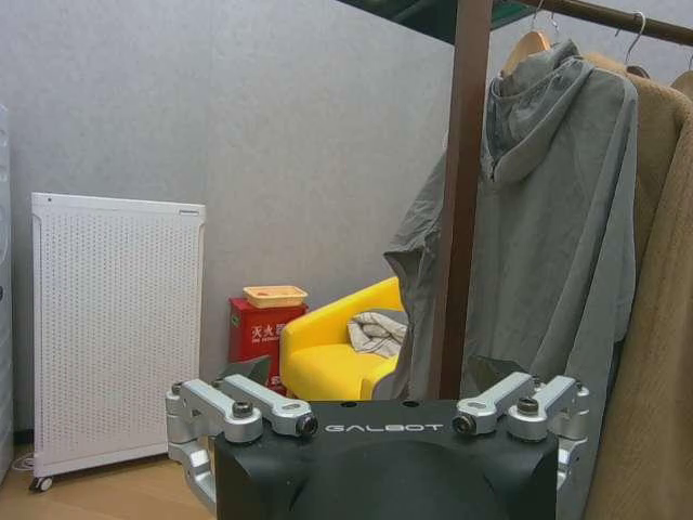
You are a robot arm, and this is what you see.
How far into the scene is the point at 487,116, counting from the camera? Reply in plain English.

The range from the camera to the point at 487,116 is 0.65 m.

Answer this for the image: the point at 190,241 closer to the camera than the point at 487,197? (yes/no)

no

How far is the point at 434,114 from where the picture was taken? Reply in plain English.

The z-distance from the camera to the point at 434,114 is 2.65 m.

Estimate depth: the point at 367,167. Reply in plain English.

The depth of the point at 367,167 is 2.45 m.

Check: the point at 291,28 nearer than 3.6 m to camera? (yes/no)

yes

